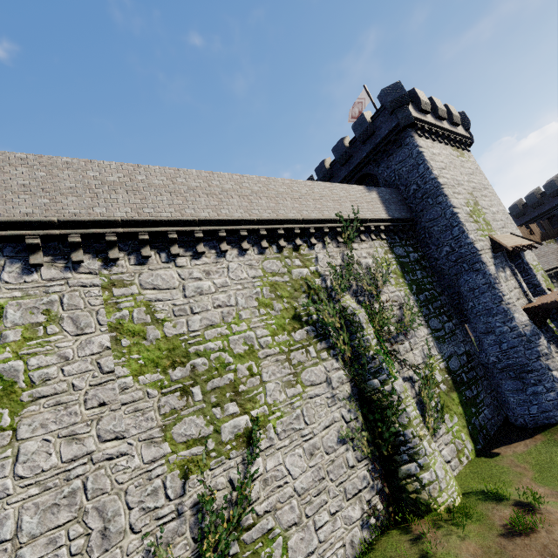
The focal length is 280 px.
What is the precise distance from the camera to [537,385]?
15.0m

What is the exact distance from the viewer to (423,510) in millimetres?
10312

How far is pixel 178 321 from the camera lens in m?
9.70

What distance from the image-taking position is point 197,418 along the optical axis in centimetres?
881

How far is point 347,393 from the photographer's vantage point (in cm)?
1196

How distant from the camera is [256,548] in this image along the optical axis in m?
8.23

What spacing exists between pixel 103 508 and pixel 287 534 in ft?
18.0

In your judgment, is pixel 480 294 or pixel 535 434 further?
pixel 480 294

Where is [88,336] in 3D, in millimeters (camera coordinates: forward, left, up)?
(8273, 5649, -1693)

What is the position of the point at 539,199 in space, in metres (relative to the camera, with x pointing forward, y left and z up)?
(33.88, -31.60, 9.69)

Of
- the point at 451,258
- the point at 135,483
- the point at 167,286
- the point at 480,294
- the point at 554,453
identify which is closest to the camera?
the point at 135,483

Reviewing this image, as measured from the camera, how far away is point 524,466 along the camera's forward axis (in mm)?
12703

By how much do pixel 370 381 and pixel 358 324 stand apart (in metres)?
2.53

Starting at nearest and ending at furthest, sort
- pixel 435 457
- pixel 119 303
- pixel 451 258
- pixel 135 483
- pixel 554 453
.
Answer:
pixel 135 483 < pixel 119 303 < pixel 435 457 < pixel 554 453 < pixel 451 258

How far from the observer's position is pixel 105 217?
9.38 metres

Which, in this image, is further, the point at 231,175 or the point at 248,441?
the point at 231,175

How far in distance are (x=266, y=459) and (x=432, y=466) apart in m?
6.88

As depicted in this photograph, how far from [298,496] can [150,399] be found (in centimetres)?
591

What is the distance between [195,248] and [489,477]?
16411 millimetres

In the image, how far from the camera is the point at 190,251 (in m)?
11.0

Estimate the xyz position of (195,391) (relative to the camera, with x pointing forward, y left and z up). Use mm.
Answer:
(9094, 2714, -3680)

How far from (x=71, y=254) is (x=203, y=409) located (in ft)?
21.2

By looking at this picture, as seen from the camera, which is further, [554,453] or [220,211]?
[554,453]
